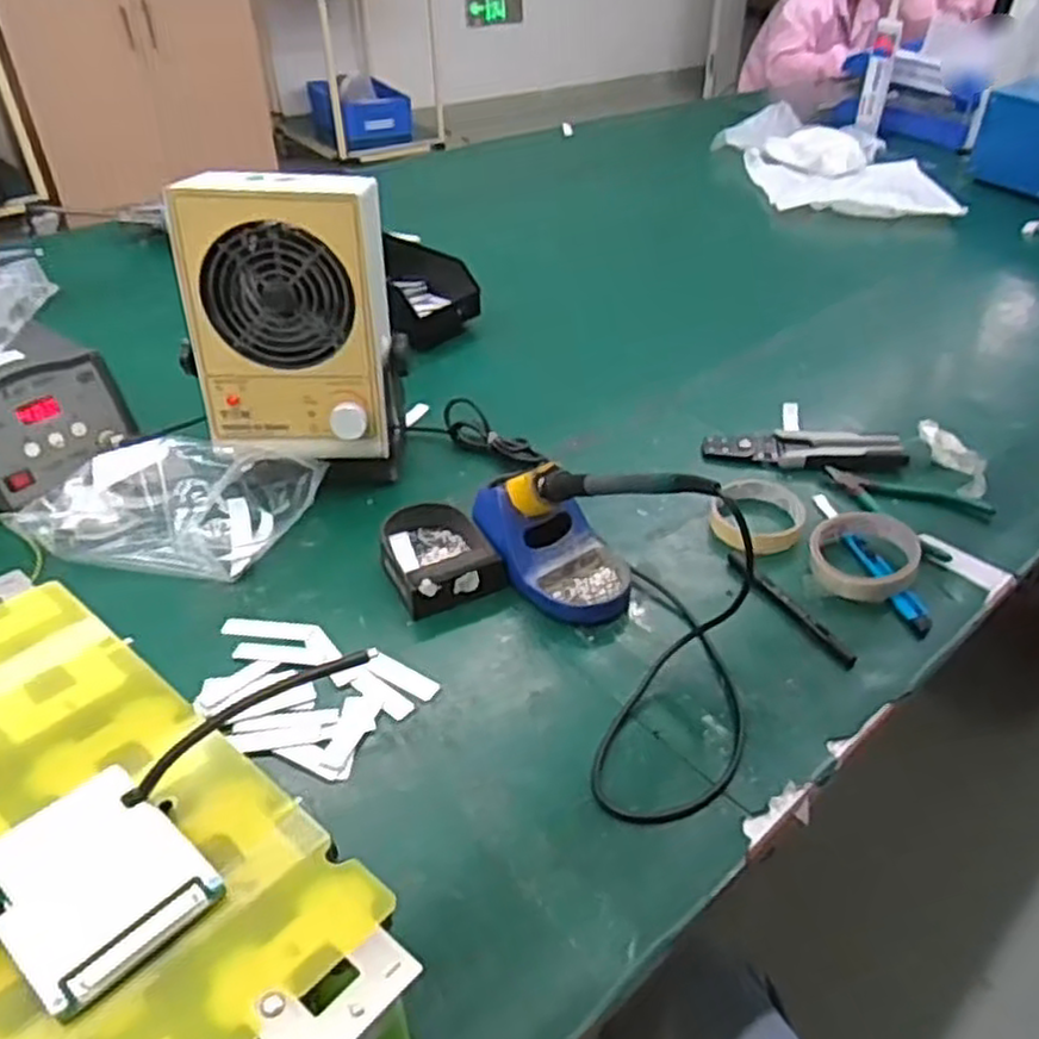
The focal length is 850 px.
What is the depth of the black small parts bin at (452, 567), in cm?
67.4
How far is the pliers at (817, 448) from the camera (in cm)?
83.7
